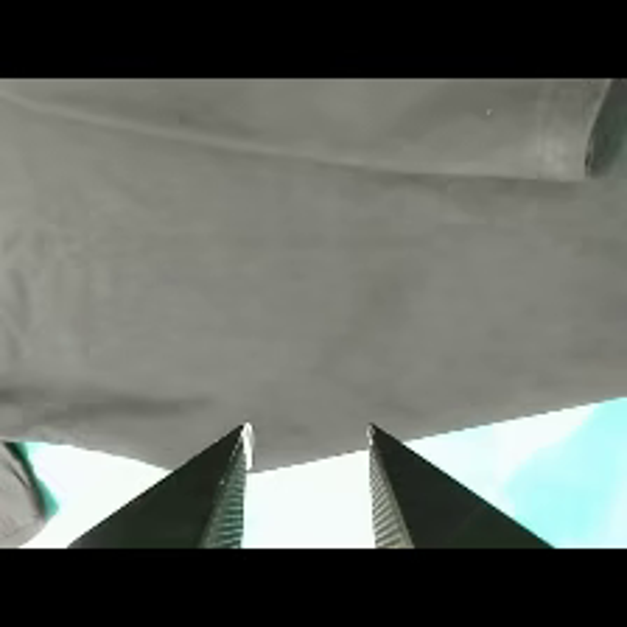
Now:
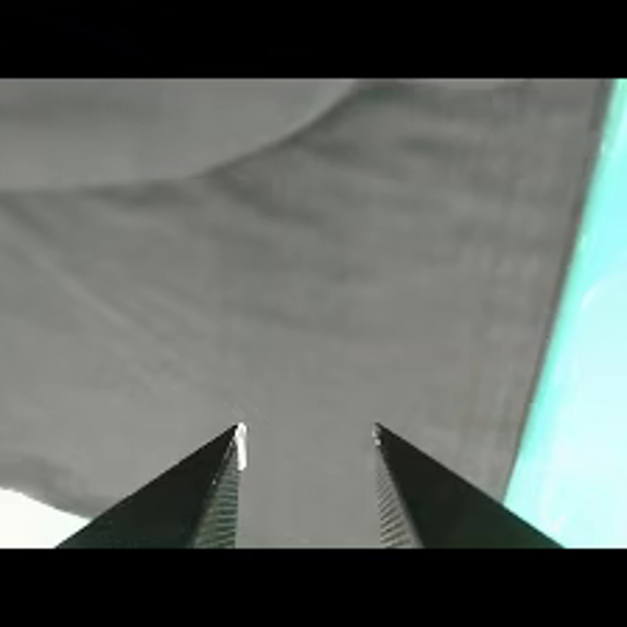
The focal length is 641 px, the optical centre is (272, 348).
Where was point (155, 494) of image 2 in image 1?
on the gripper
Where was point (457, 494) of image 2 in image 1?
on the gripper
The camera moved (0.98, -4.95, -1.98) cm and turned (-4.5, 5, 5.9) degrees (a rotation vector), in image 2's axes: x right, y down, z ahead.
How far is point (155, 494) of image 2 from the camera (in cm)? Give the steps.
In image 1: it moves with the camera, so can't triangulate
Estimated depth ≈ 12.3 cm
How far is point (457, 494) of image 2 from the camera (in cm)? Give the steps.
In image 1: it moves with the camera, so can't triangulate
Estimated depth ≈ 12.7 cm
